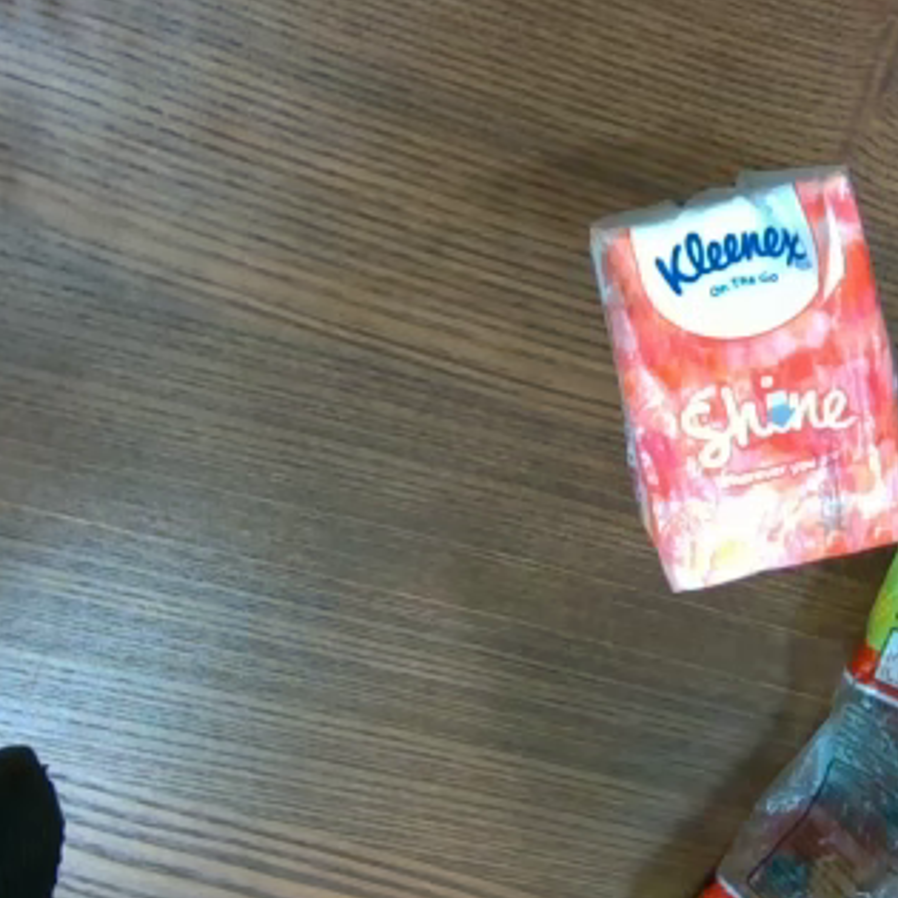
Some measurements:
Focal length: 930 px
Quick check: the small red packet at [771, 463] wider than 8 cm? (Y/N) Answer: N
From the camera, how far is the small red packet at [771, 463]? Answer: Approx. 18.0 cm
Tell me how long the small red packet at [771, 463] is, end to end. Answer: Approx. 7.5 cm
